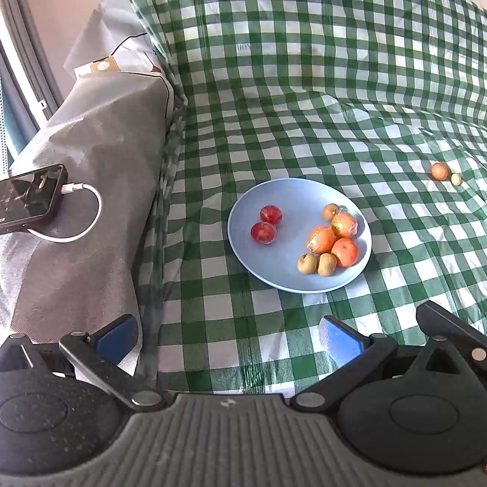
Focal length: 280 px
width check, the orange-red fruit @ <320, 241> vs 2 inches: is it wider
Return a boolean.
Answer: False
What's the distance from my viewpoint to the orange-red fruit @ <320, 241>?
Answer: 13.4 inches
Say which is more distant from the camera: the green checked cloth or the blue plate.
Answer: The green checked cloth
